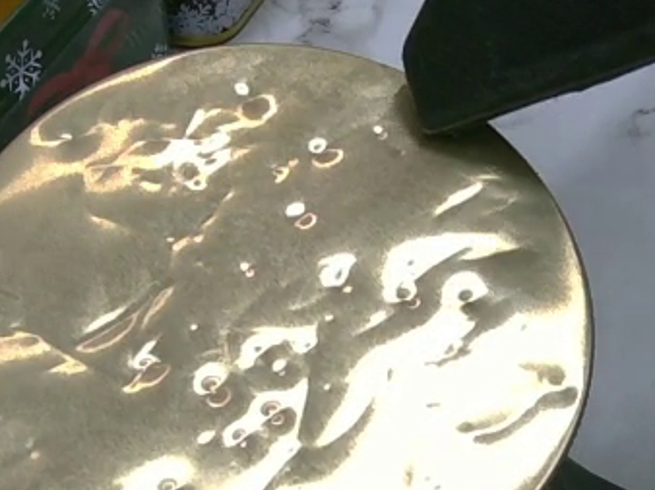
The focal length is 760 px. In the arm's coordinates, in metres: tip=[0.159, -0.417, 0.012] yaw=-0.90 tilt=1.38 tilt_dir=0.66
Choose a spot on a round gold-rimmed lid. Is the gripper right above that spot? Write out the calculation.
Round gold-rimmed lid: pixel (260, 334)
Going straight down, the gripper lands at: (282, 434)
Offset right in the image: about -0.004 m
Offset up in the image: about -0.012 m, ignoring height (the point only appears above the landing spot because of the viewpoint)
Image right, in the arm's axes = (cos(yaw), sin(yaw)) = (cos(-0.90), sin(-0.90)) = (0.622, -0.783)
Image up, in the arm's axes = (-sin(yaw), cos(yaw)) = (0.783, 0.622)
Move = offset right * image right + offset up * image up = -0.004 * (0.622, -0.783) + (-0.012) * (0.783, 0.622) = (-0.012, -0.004) m
Goal = tip + move = (0.159, -0.417) + (-0.012, -0.004) = (0.147, -0.421) m
Distance to move = sqrt((-0.012)^2 + (-0.004)^2) = 0.013 m
Lined up (within 0.02 m)? 0.013 < 0.02, so yes
